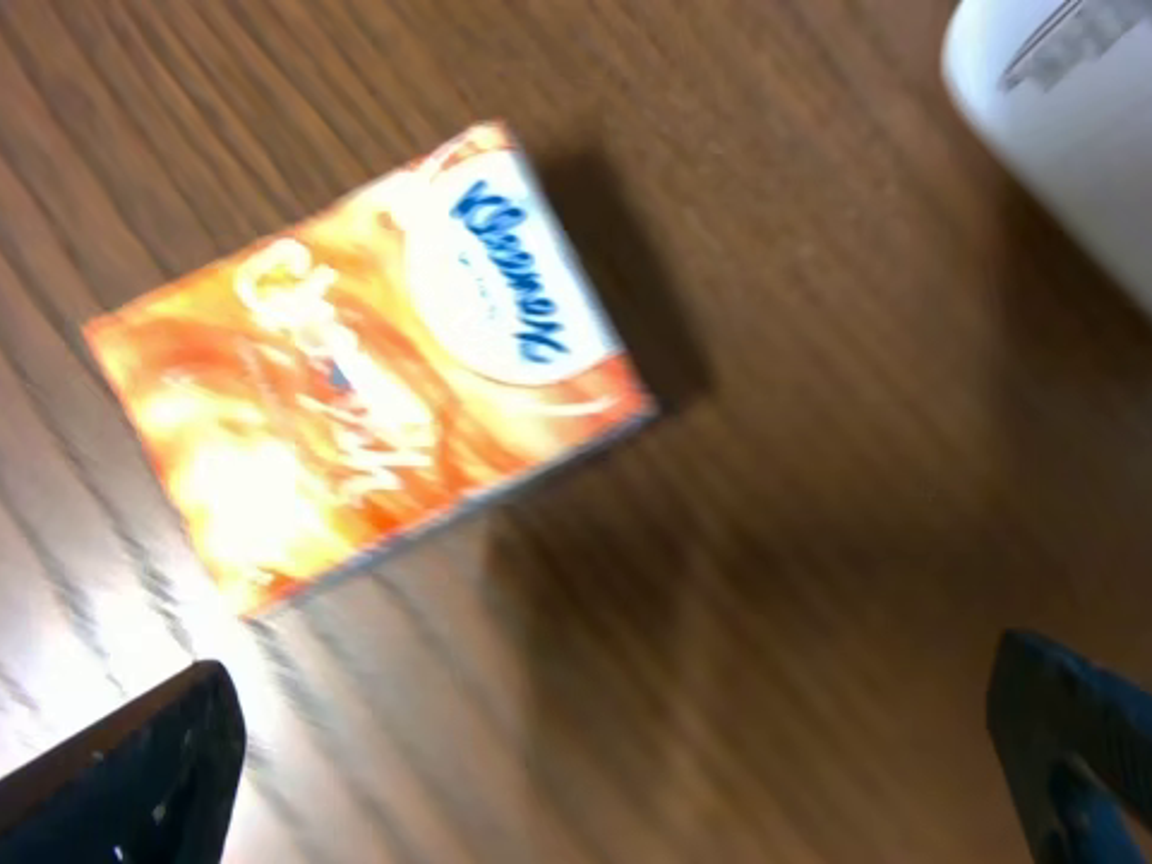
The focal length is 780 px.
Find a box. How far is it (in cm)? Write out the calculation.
Pixel: (375, 368)
Opposite edges: (161, 478), (577, 264)
Apparent span = √((577 - 161)² + (478 - 264)²) = 468 px
Actual span ≈ 6.8 cm
Distance from the camera = focal length · actual span / apparent span = 780 · 6.8 / 468 = 11.3 cm
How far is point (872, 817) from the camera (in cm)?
14.0
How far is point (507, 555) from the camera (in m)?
0.142
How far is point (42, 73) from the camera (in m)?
0.145
